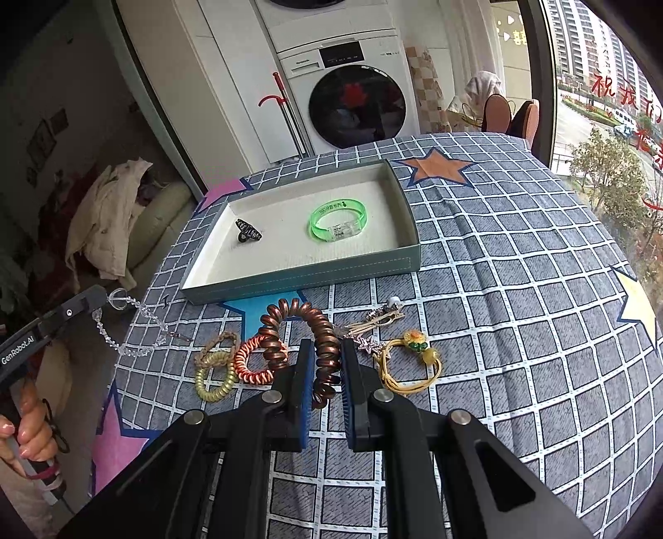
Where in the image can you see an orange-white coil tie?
(253,361)

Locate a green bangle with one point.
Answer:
(338, 220)

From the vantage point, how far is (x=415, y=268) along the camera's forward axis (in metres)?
0.245

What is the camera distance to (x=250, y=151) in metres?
1.082

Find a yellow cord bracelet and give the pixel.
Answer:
(410, 365)

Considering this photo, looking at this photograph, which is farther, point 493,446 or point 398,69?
point 398,69

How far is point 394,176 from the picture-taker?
1.056 ft

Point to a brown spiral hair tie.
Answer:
(290, 310)

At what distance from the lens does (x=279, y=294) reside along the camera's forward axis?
28.3 cm

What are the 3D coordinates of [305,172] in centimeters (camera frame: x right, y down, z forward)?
(-3.8, -22.5, 48.4)

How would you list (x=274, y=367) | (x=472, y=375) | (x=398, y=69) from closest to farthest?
(x=274, y=367) → (x=472, y=375) → (x=398, y=69)

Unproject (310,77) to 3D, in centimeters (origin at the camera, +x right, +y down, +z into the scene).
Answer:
(-6.9, -99.4, 93.9)

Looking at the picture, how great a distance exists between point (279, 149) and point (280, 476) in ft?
4.777

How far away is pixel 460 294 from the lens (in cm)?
21.6

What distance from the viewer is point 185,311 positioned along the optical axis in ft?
1.033

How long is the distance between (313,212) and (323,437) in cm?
27.4

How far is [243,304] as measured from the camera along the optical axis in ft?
0.954

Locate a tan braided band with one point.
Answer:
(218, 344)

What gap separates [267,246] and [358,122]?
1123 mm

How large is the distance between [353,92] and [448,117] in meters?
0.487

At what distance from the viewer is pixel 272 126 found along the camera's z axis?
1167mm

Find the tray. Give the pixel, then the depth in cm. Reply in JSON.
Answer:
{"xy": [311, 274], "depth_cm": 25.6}

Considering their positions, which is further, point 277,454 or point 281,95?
point 281,95
